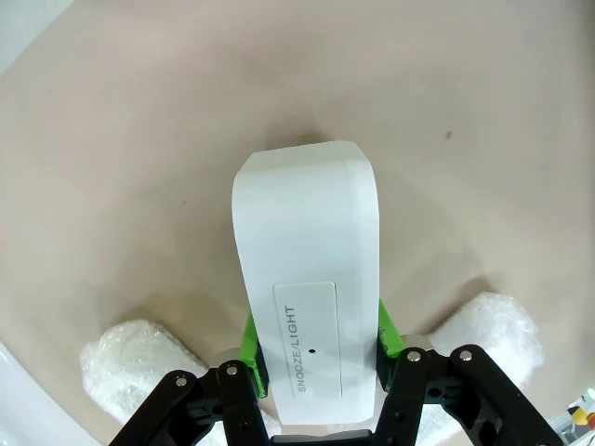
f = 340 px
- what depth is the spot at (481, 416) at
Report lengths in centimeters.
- The depth is 8.0 centimeters.
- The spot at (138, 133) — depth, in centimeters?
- 17.6 centimeters or so.
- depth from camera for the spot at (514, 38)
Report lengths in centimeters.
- I'd estimate 15.1 centimeters.
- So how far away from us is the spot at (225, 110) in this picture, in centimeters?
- Its depth is about 17.3 centimeters.
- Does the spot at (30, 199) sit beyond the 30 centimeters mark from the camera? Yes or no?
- no
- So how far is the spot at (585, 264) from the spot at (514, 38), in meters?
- It comes to 0.200 meters.
